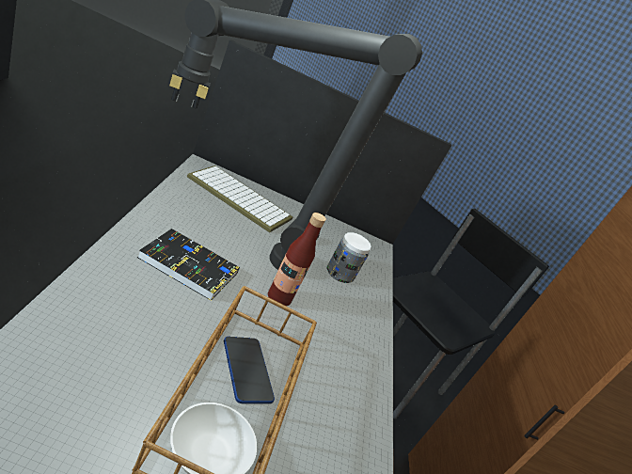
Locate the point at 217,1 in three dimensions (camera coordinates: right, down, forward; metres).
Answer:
(-0.217, -0.521, 1.106)

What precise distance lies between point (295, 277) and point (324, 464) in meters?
0.393

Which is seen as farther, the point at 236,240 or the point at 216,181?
the point at 216,181

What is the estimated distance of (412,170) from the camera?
1.557 metres

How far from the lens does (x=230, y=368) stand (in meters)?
0.919

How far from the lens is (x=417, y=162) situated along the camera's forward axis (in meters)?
1.542

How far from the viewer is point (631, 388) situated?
677mm

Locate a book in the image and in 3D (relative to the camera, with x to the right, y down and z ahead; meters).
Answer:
(189, 263), at (-0.277, 0.059, 1.095)

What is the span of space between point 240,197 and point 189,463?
2.888 ft

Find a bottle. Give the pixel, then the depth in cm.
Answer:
(296, 262), 107.9 cm

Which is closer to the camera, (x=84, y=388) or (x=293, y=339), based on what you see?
(x=84, y=388)

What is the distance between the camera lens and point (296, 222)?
1212 millimetres

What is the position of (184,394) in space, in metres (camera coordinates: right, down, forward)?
(-0.219, 0.262, 0.833)

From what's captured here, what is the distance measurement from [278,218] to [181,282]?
43.3 centimetres

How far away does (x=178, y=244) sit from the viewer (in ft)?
3.727

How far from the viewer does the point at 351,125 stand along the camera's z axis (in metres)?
1.078

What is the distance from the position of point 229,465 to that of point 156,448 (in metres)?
0.146

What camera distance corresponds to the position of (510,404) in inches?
62.50

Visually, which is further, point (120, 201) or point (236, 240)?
point (120, 201)

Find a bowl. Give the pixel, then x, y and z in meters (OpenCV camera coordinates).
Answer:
(213, 438), at (-0.162, 0.319, 0.792)

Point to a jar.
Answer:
(349, 258)
